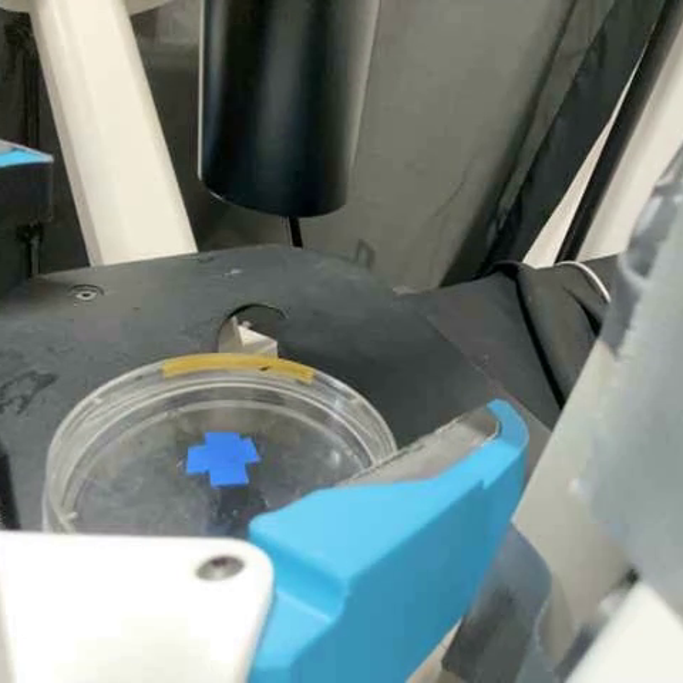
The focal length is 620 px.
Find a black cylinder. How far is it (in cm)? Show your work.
Location: (283, 63)
Edges: (202, 106), (362, 108)
Size in pixels = √((362 − 202)² + (108 − 106)²) = 160 px
Actual size ≈ 4.5 cm
Depth = focal length × actual size ÷ size in pixels = 620 × 4.5 ÷ 160 = 17.4 cm
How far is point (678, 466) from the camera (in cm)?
6.5
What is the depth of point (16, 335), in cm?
23.3
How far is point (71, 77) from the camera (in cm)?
29.8
